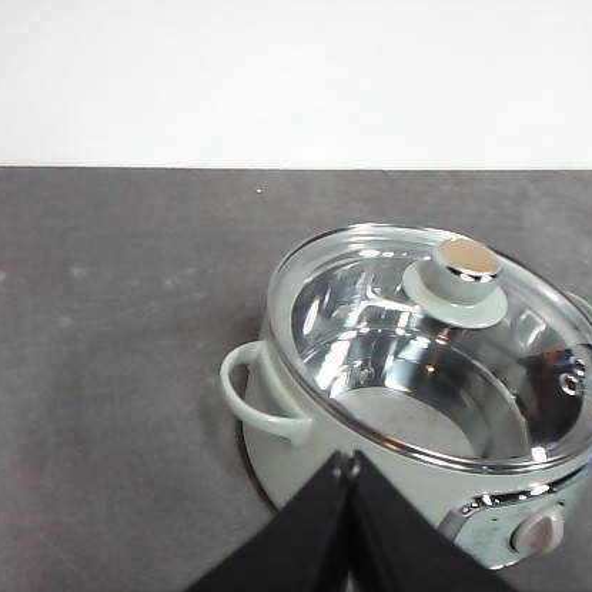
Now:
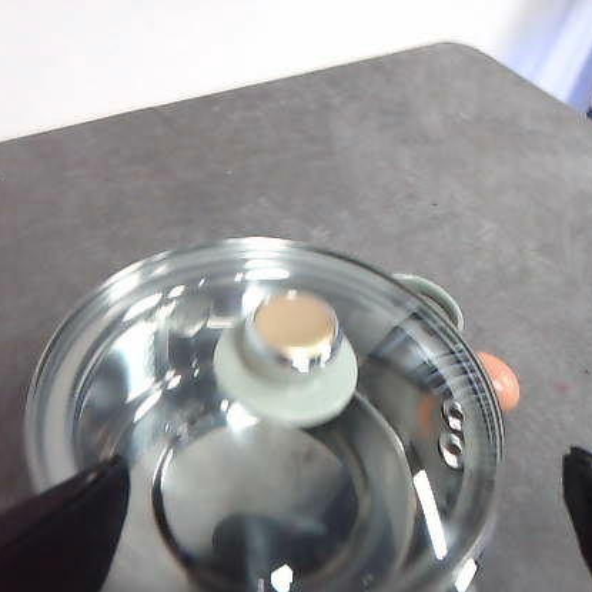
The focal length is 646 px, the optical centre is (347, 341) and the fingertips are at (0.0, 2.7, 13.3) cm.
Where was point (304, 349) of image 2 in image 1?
[471, 271]
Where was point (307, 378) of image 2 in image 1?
[467, 295]
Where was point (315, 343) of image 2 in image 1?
[480, 271]
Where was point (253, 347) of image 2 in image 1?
[434, 263]
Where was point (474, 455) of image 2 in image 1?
[588, 402]
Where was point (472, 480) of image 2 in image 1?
[584, 422]
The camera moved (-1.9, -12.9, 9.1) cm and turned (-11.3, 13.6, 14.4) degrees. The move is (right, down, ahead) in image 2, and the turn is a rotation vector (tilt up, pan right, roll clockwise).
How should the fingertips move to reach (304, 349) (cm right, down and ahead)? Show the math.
In image 1: (471, 271)
Lens distortion: small
Without the rotation = (471, 271) rotated by (11.3, -13.6, -14.4) degrees = (281, 130)
Disparity in y = 130 - 349 = -219 px
Pixels from centre = 130 - 341 = -211 px
Depth = (focal length * move down - pixels from centre * move ahead) / disparity = (646 * (-12.9) - (-211) * 9.1) / (-219) = (-8333.4 - (-1920.1)) / (-219) = -6413.3 / (-219) = 29.3 cm
Right of the camera = (x - centre x) * depth / focal length = (304 - 347) * 29.3 / 646 = -2.0 cm
Down from the camera = (y - centre y) * depth / focal length = (349 - 341) * 29.3 / 646 = 0.4 cm
Offset = (right, down, depth) - fingertips = (-2.0, 0.4, 29.3) - (0.0, 2.7, 13.3) = (-2.0, -2.3, 16.0) cm
Between the fingers? no
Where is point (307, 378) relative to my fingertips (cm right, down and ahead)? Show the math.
In image 1: (467, 295)
Lens distortion: small
Without the rotation = (467, 295) rotated by (11.3, -13.6, -14.4) degrees = (283, 156)
Disparity in y = 156 - 378 = -222 px
Pixels from centre = 156 - 341 = -185 px
Depth = (focal length * move down - pixels from centre * move ahead) / disparity = (646 * (-12.9) - (-185) * 9.1) / (-222) = (-8333.4 - (-1683.5)) / (-222) = -6649.9 / (-222) = 30.0 cm
Right of the camera = (x - centre x) * depth / focal length = (307 - 347) * 30.0 / 646 = -1.9 cm
Down from the camera = (y - centre y) * depth / focal length = (378 - 341) * 30.0 / 646 = 1.7 cm
Offset = (right, down, depth) - fingertips = (-1.9, 1.7, 30.0) - (0.0, 2.7, 13.3) = (-1.9, -1.0, 16.7) cm
Between the fingers? no
